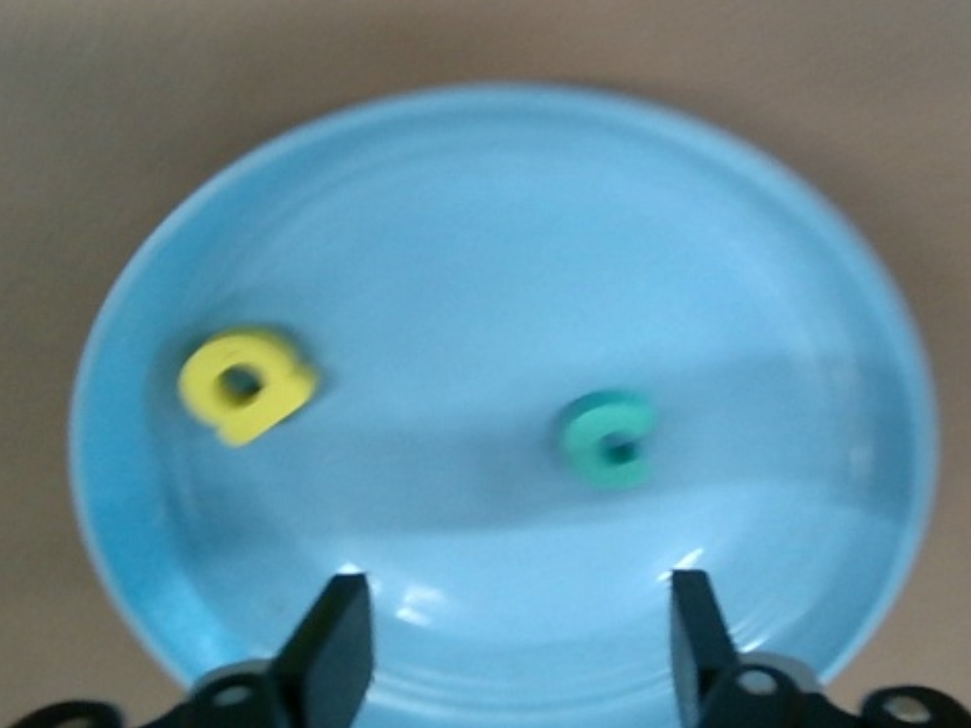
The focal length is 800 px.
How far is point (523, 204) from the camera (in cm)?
17.6
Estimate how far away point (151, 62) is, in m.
0.17
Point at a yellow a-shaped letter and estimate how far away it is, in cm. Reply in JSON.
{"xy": [247, 385], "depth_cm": 18.8}
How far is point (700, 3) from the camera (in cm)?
16.5
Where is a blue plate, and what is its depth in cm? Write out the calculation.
Location: (502, 262)
Opposite edges: (68, 440), (937, 440)
Size in pixels = 937 − 68 = 869 px
Physical size ≈ 19.2 cm
Distance = focal length × physical size ÷ size in pixels = 800 × 19.2 ÷ 869 = 17.7 cm
